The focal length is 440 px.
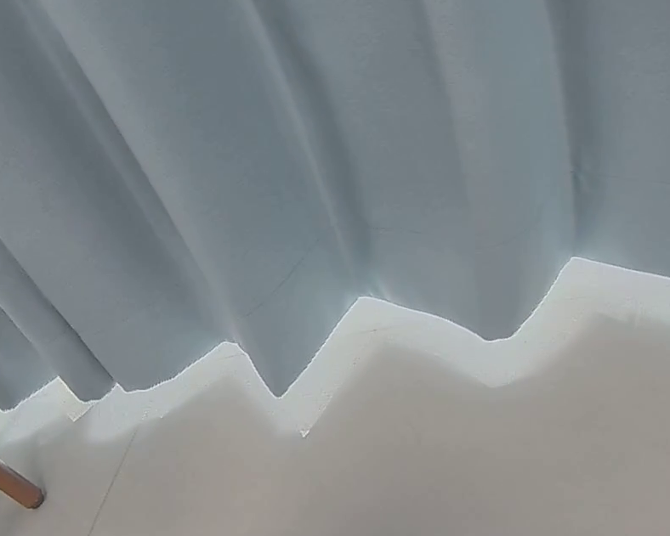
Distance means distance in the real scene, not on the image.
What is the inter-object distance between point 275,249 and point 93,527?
31.4 cm

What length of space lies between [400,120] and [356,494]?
10.47 inches

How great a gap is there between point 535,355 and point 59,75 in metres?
0.469

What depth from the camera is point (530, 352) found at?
0.371 m

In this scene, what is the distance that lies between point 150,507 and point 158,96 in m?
0.338

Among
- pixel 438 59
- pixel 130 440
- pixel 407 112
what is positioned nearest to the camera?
pixel 438 59

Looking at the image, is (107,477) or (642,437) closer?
(642,437)

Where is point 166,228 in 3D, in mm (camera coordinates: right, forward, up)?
(-161, 417, 44)

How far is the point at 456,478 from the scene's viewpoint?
0.288 metres

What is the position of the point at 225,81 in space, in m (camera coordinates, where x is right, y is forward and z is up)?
(-0.074, 0.322, 0.140)

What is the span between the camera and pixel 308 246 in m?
0.394

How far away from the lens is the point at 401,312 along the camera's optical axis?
0.468 metres

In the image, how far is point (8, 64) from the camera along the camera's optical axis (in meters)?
0.306

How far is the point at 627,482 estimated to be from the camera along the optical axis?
0.247m

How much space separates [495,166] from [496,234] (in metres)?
0.048

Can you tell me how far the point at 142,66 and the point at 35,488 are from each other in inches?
17.15

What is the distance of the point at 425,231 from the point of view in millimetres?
355

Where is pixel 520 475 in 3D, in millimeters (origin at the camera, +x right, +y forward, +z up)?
(134, 276, -133)

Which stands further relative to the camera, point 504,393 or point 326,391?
point 326,391

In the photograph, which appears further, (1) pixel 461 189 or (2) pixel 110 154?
(2) pixel 110 154

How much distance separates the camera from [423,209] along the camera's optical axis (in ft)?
1.131

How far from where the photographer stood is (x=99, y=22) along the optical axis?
24.0 centimetres

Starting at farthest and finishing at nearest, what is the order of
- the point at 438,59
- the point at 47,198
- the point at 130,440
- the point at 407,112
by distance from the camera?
the point at 130,440, the point at 47,198, the point at 407,112, the point at 438,59
